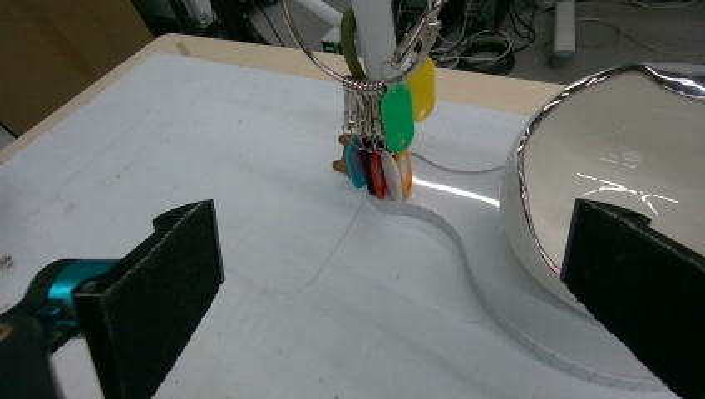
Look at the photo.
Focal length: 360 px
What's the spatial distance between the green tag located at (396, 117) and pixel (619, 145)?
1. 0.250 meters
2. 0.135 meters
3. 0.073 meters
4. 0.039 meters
2
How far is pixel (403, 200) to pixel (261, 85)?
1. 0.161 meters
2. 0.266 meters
2
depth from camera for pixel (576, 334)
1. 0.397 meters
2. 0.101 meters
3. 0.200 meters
3
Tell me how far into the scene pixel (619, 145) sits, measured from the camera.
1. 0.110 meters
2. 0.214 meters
2
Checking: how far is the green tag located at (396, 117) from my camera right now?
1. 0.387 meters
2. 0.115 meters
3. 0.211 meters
3
